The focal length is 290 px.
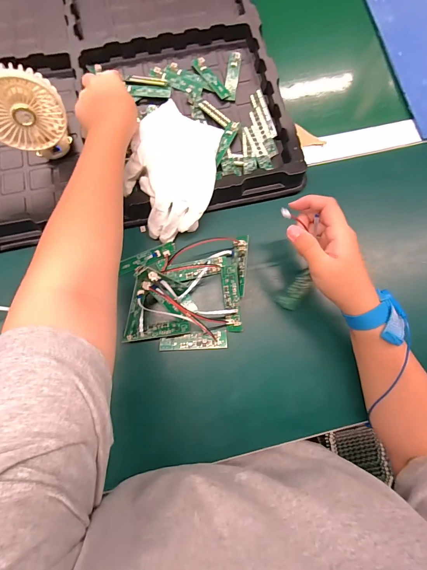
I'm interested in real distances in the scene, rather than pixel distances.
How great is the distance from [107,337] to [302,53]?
4.450ft

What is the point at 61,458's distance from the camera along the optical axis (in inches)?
6.55

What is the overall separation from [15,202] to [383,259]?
0.502 meters

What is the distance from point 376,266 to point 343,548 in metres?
0.313

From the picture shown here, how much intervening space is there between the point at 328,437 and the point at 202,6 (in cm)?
101.8

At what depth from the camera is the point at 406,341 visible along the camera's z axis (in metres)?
0.292

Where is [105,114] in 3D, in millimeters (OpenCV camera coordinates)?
(-121, -191, 327)

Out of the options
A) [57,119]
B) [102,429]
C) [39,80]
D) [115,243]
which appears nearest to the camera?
[102,429]

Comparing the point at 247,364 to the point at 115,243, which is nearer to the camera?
the point at 115,243

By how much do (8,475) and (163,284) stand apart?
21.7cm

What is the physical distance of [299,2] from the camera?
103.3cm

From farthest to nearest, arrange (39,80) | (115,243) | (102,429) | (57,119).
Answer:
1. (57,119)
2. (39,80)
3. (115,243)
4. (102,429)

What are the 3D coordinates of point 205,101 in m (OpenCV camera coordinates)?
(-0.012, -0.268, 0.429)

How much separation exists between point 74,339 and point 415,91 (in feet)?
1.893

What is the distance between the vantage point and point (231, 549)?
0.215 m

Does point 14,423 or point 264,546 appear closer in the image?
point 14,423

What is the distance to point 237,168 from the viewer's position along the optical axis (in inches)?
15.71

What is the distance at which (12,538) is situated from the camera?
13.2cm

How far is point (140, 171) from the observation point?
1.231ft

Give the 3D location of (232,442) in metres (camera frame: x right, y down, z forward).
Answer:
(0.023, 0.189, 0.352)

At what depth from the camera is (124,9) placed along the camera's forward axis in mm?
478

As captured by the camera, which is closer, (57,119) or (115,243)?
(115,243)

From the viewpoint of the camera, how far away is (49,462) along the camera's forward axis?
161 mm
